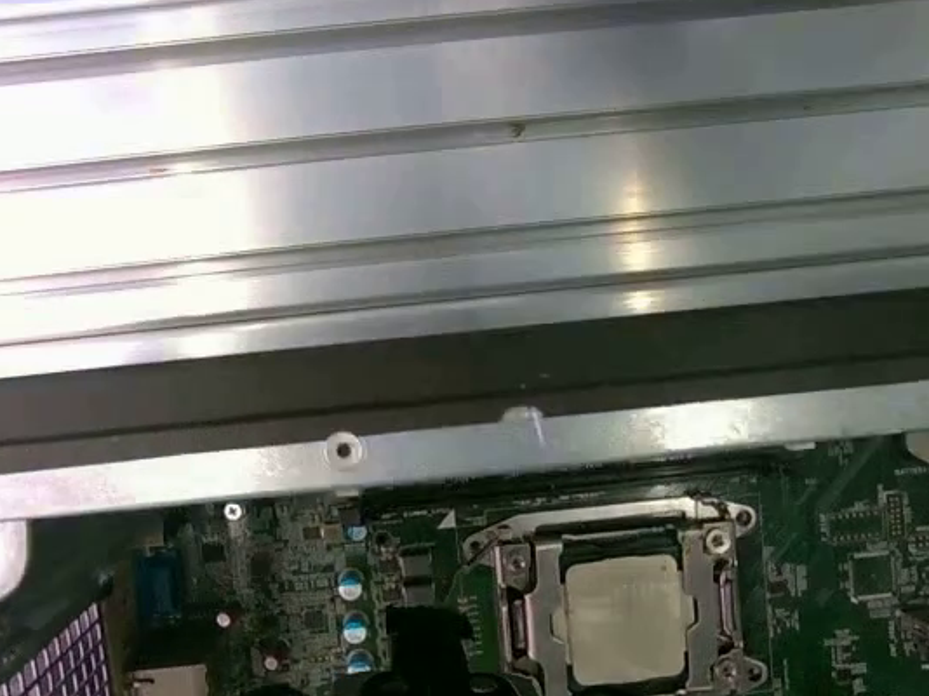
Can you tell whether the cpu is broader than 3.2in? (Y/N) N
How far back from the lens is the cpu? Close to 9.3in.
